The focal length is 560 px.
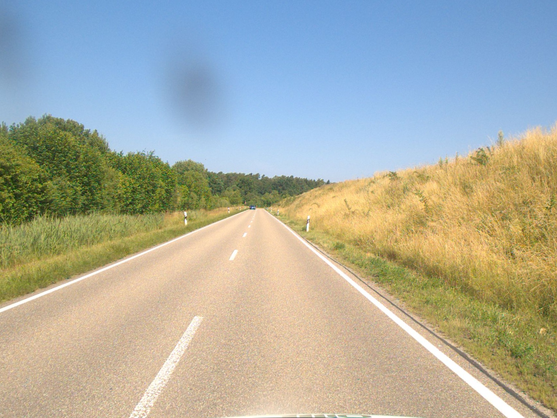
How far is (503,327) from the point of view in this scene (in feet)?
23.4

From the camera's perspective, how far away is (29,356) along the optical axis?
577 centimetres

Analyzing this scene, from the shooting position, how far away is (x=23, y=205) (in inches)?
1126

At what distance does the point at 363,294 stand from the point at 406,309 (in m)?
1.34

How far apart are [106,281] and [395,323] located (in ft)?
20.7

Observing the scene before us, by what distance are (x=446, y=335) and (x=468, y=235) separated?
26.0ft

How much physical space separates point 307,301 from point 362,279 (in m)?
3.23

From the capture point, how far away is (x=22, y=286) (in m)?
9.67

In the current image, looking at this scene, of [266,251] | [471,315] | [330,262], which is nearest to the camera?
[471,315]

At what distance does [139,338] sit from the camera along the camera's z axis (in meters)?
6.64

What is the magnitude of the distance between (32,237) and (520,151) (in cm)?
1716

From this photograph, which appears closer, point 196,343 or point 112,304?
point 196,343

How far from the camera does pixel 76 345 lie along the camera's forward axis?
6.20 metres

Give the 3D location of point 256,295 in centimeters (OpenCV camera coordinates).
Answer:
(-39, 142, 973)

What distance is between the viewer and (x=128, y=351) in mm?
5988

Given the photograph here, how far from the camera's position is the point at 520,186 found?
16.6m

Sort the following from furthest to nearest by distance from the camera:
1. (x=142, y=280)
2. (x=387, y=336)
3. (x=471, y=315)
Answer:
(x=142, y=280) > (x=471, y=315) > (x=387, y=336)

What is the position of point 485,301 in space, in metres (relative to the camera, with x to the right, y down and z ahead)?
(3.58, 1.52, 9.61)

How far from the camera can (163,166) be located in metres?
69.9

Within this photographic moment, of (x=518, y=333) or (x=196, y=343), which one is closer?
(x=196, y=343)

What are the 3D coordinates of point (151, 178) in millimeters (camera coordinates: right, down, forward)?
(-13520, -3053, 60212)

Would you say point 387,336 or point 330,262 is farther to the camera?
point 330,262

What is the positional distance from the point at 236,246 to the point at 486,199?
9.13 meters
